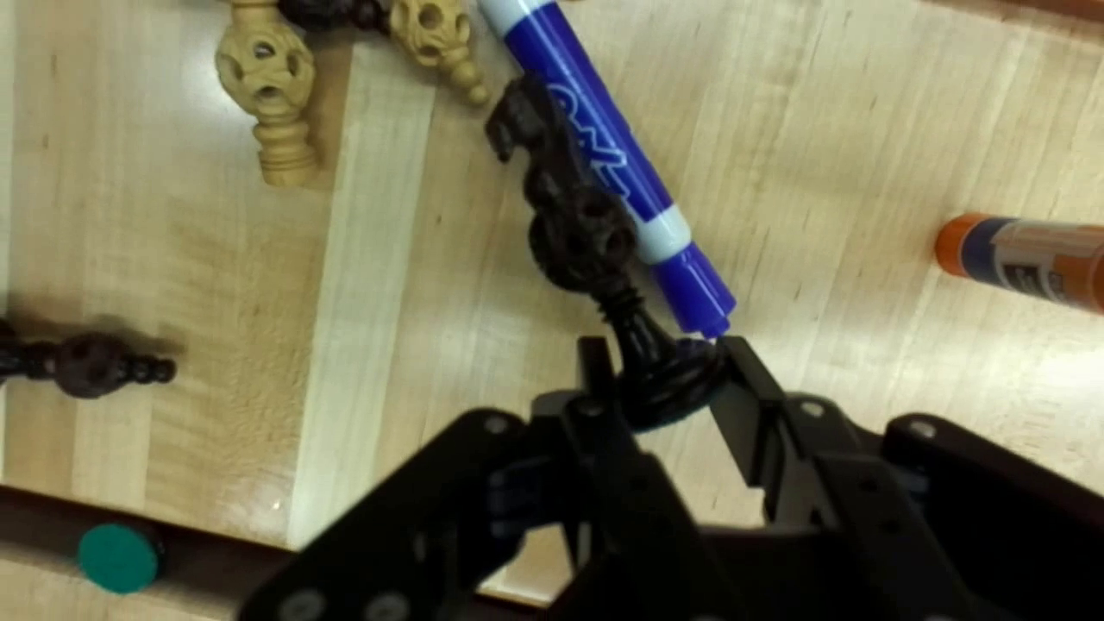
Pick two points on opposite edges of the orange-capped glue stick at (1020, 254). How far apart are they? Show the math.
Physical size ≈ 1.8 cm
Endpoints: (1017, 291), (1024, 219)
Apparent size = √((1024 - 1017)² + (291 - 219)²) = 72 px
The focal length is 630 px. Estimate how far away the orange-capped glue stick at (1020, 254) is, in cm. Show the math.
Depth = focal length × physical size / apparent size = 630 × 1.8 / 72 = 15.8 cm
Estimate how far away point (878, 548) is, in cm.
8.2
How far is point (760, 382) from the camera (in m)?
0.141
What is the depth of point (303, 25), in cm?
17.3
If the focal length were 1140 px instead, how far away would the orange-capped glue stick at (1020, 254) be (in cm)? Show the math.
Depth = focal length × physical size / apparent size = 1140 × 1.8 / 72 = 28.5 cm
